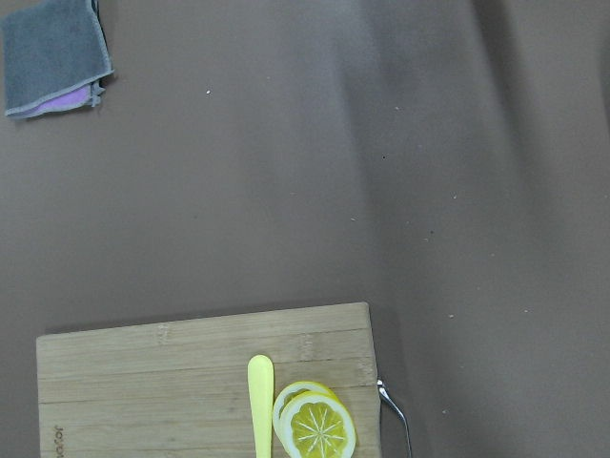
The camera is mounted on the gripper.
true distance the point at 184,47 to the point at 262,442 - 14.8 inches.
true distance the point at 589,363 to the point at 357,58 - 12.2 inches.
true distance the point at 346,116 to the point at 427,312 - 7.2 inches.
